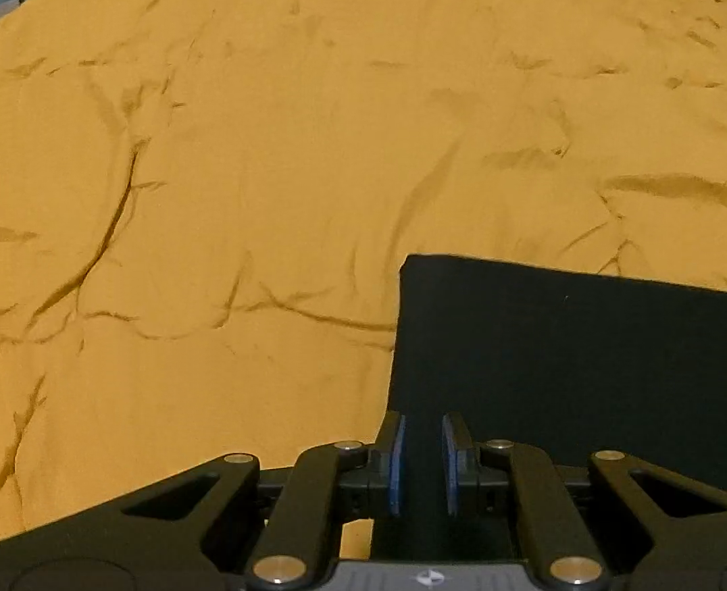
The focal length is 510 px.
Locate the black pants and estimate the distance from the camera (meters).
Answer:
(663,366), 0.207 meters

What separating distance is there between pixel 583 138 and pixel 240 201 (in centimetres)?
27.3

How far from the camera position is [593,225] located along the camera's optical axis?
0.305 m

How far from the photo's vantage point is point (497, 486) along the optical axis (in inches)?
3.72

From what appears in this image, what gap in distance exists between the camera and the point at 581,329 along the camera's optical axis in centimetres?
22.6

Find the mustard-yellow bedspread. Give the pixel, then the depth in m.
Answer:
[326,89], 0.403 m

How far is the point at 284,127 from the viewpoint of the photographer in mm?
365

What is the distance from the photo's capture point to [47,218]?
1.016 ft

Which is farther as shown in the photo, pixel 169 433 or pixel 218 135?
pixel 218 135

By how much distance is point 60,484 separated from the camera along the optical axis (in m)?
0.181

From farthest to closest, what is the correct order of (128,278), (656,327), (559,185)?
(559,185) > (128,278) > (656,327)

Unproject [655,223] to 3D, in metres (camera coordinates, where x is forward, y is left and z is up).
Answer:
(0.310, -0.204, 0.053)

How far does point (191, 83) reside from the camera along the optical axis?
16.51 inches

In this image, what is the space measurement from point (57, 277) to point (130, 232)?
2.27 inches

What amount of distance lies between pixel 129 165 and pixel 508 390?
310mm

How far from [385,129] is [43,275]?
264mm

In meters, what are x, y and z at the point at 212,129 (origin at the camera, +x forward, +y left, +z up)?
(0.368, 0.121, 0.129)

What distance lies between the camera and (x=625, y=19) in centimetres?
58.0

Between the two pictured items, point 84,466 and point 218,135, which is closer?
point 84,466
